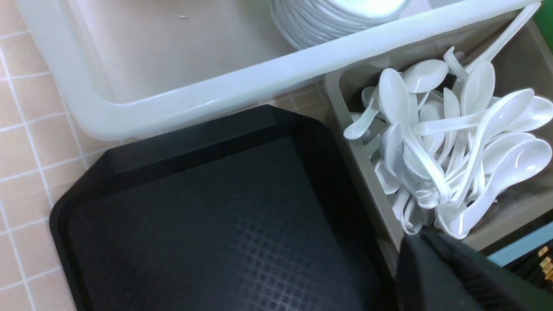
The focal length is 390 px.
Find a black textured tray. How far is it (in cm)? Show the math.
Position in the image: (210, 220)
Endpoints: (54, 208), (363, 208)
Span in pixels = 363 - 54 = 309 px
Physical span ≈ 31.9 cm
Depth = focal length · physical span / span in pixels = 390 · 31.9 / 309 = 40.3 cm
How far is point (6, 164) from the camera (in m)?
0.375
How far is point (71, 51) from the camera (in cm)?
27.0
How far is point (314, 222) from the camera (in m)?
0.446
